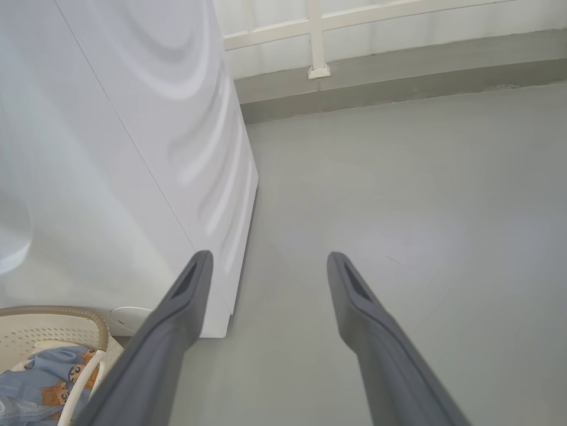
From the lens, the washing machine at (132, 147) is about 27.0 cm away.
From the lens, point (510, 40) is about 101.0 cm away.
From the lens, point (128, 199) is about 25.9 cm away.
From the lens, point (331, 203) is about 68.6 cm away.
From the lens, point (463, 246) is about 54.3 cm away.
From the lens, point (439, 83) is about 93.1 cm away.
